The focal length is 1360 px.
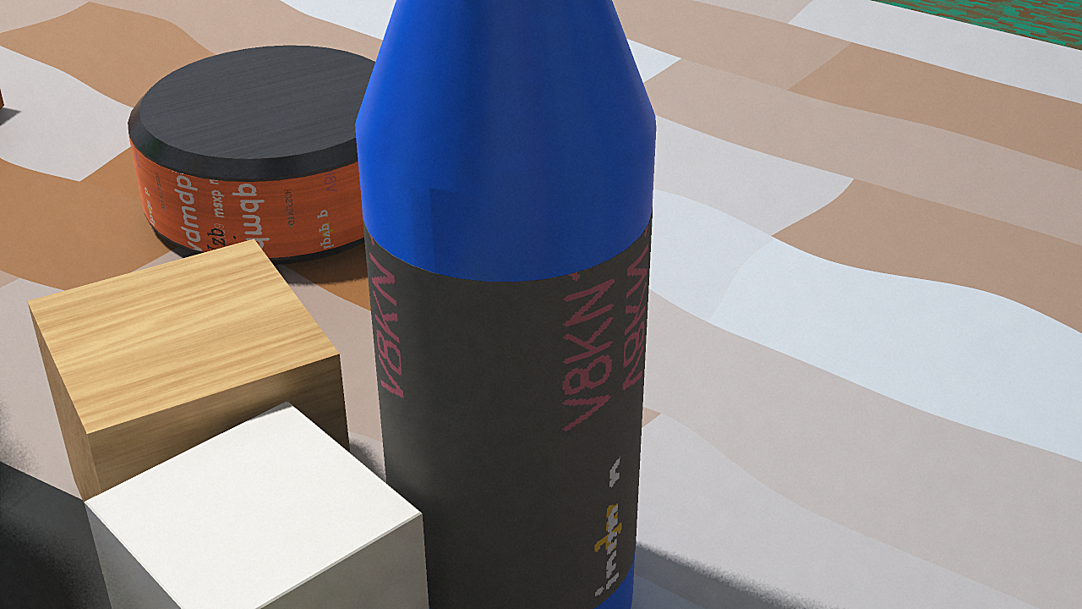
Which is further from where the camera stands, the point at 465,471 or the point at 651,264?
the point at 651,264

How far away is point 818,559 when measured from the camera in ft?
0.977

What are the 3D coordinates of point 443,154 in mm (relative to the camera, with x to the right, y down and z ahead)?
(-15, -23, 207)

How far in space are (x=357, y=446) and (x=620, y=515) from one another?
3.64 inches

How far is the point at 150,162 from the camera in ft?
1.270

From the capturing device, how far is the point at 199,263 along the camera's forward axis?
0.992ft

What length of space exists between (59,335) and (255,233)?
0.361ft

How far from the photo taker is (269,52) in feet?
1.429

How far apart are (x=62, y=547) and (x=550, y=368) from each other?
0.451 feet

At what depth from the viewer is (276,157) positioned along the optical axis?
377 mm

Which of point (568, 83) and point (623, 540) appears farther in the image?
point (623, 540)

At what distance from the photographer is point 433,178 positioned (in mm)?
209

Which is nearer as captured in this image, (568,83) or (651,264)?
(568,83)

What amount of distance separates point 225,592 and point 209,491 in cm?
2.6

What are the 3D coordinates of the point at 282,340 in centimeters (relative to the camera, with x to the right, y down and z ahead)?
(-5.3, 0.7, 27.8)

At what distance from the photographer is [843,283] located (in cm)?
38.7

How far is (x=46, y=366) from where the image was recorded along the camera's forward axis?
294 millimetres
